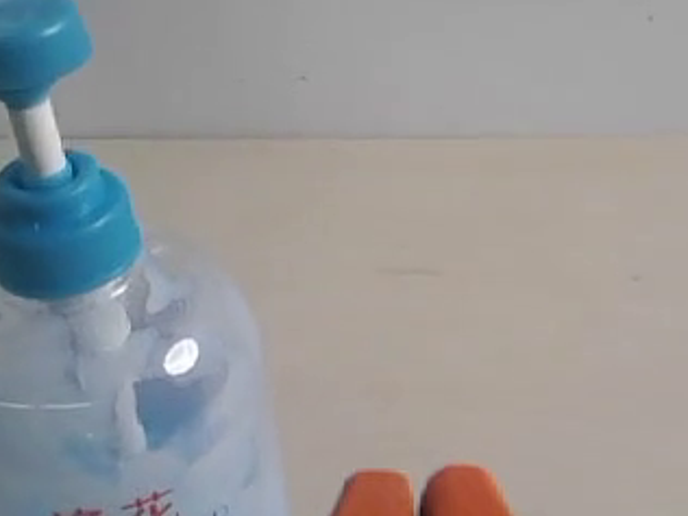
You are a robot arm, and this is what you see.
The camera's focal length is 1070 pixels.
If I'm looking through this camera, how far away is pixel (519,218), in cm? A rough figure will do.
61 cm
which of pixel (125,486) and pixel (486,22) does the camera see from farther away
Pixel (486,22)
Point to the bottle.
(116,469)
